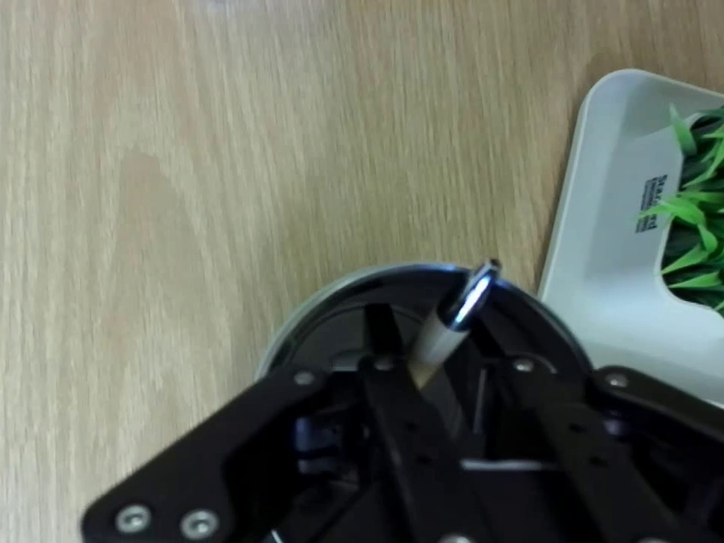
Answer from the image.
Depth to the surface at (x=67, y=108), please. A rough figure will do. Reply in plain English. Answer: 9 inches from the camera.
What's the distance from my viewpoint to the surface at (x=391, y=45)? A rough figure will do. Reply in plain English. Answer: Estimated at 10 inches.
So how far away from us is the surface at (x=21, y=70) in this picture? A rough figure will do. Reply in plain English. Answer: The surface at (x=21, y=70) sits about 9 inches away.
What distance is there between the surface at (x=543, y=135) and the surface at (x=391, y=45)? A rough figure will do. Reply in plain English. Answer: They're about 3 inches apart.
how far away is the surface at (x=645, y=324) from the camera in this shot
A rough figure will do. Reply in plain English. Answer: I'd say 10 inches.
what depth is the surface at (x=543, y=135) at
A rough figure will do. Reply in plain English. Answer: Looks like 10 inches.
